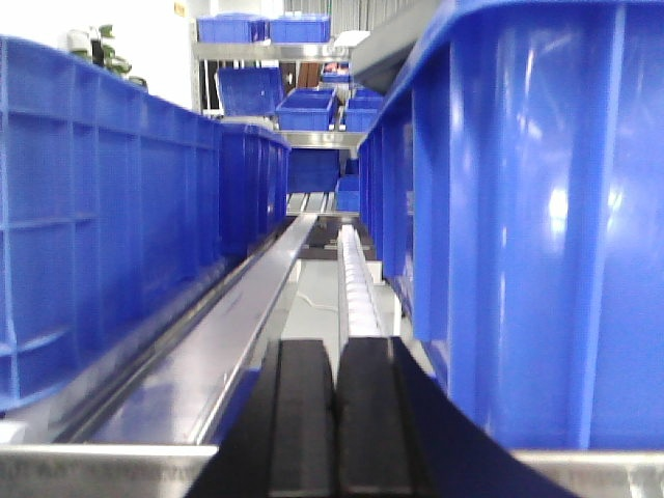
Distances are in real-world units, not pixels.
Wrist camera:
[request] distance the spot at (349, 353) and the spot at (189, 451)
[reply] ~14.5 cm.
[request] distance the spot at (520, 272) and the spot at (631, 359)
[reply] ~5.2 cm.
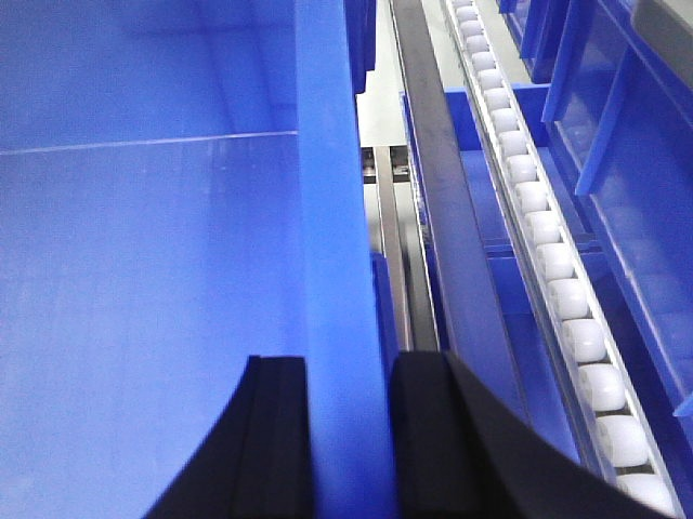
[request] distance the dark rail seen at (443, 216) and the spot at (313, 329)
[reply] ~29.9 cm.
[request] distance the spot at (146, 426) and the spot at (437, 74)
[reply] ~41.2 cm.
